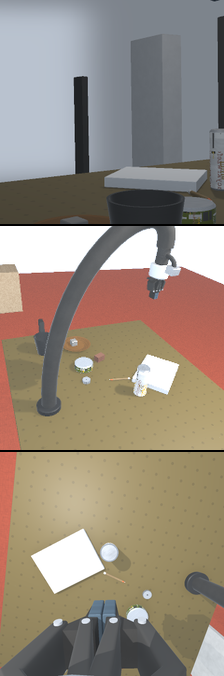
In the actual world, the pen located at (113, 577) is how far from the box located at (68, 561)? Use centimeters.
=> 17.7 cm
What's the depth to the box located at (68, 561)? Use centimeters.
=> 49.5 cm
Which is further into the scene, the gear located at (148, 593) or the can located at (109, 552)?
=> The gear
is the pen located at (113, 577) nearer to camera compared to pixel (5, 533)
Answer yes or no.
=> Yes
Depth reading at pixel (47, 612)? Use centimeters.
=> 55.4 cm
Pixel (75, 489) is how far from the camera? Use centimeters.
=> 47.5 cm
